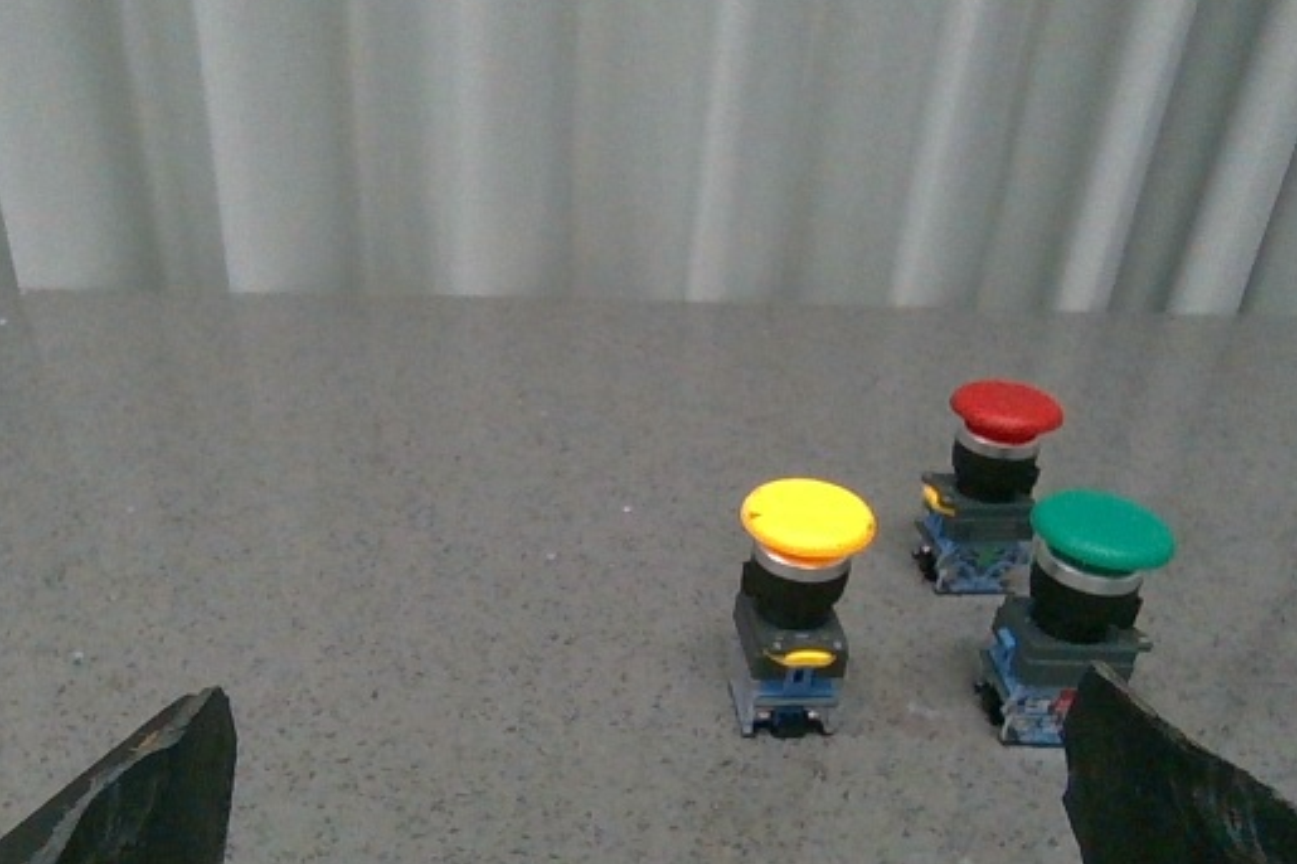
Would a 90 mm slot accommodate the yellow cap at <802, 517> widthwise? Yes or no?
yes
